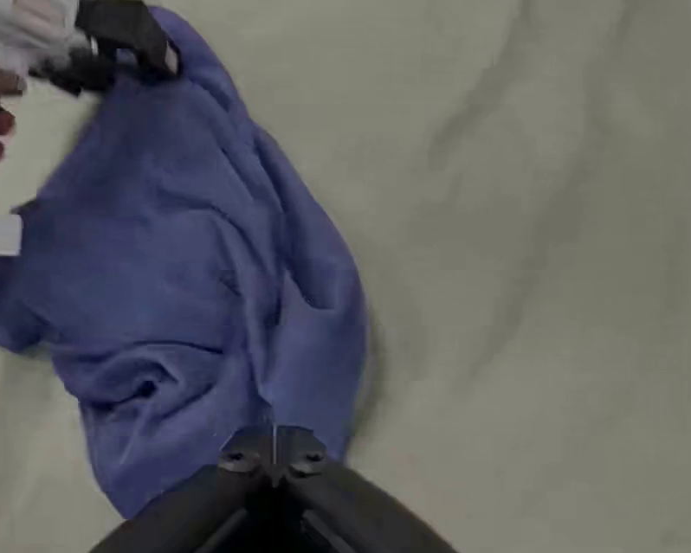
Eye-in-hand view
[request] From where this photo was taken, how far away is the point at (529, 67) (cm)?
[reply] Roughly 28.0 cm.
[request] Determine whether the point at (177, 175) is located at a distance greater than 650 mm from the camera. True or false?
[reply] false
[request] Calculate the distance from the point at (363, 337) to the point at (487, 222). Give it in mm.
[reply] Best guess: 88 mm.
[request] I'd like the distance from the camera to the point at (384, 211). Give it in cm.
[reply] The camera is 26.7 cm from the point at (384, 211).
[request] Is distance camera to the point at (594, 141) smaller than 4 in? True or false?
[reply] false
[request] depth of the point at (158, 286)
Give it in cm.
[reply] It's about 26.7 cm away.
